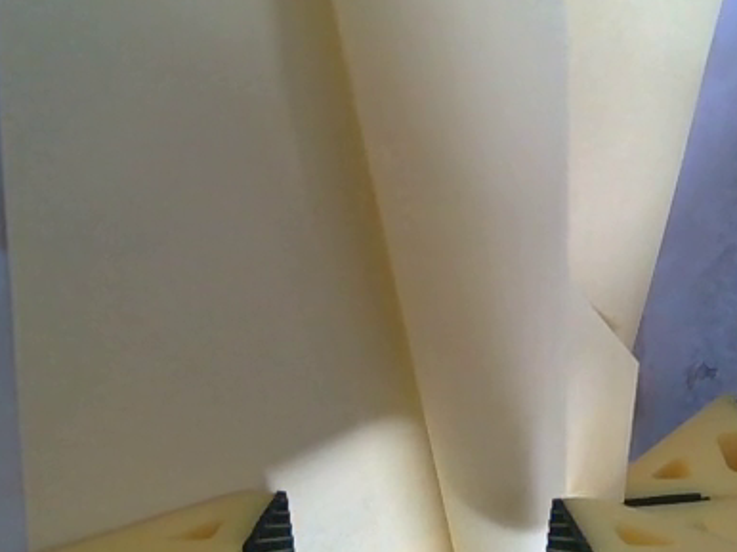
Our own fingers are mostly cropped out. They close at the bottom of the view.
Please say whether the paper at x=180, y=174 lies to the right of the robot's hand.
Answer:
No
